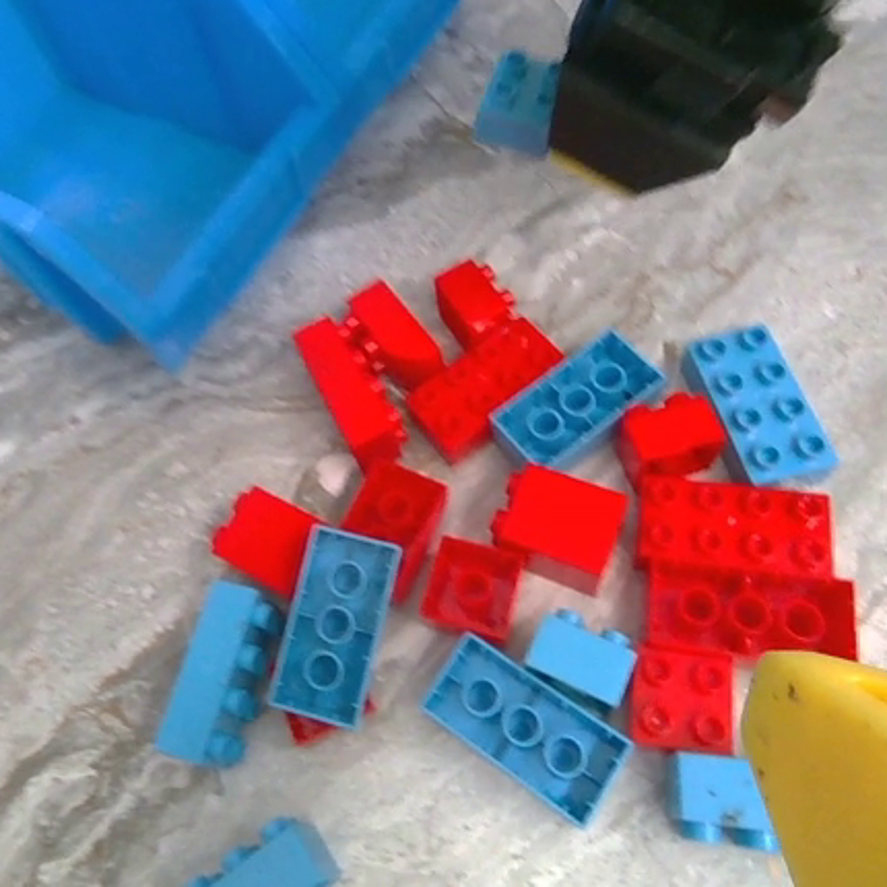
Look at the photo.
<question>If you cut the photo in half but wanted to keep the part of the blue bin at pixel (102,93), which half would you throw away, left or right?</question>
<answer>Right</answer>
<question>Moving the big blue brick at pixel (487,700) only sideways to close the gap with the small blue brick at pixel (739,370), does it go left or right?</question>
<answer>Right</answer>
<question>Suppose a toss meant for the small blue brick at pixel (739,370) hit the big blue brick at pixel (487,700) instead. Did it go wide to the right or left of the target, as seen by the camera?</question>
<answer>Left</answer>
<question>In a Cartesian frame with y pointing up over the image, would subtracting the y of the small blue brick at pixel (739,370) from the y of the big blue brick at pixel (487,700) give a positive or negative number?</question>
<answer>Negative</answer>
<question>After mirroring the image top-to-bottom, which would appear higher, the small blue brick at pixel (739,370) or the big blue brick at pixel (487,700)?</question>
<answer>The big blue brick</answer>
